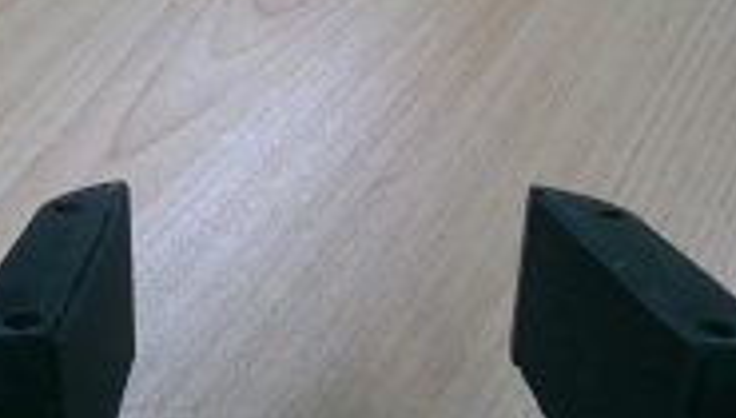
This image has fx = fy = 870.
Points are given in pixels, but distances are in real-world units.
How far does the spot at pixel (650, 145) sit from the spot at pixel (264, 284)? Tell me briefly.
Somewhere around 7.8 centimetres.

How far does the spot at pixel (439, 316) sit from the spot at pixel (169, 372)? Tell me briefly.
Somewhere around 4.5 centimetres.

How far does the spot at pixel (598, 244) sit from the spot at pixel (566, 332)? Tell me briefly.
Somewhere around 1.0 centimetres.

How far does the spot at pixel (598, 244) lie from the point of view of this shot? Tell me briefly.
About 8.9 centimetres.

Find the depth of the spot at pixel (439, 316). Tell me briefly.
Depth: 14.6 centimetres.

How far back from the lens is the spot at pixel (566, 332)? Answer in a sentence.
I'd say 9.3 centimetres.

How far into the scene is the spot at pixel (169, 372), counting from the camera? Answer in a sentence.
Its depth is about 13.5 centimetres.

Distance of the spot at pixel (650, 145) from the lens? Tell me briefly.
About 17.0 centimetres.

